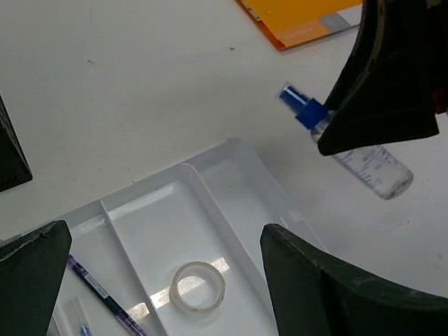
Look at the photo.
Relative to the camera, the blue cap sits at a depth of 28.9 centimetres.
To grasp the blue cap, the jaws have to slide right.
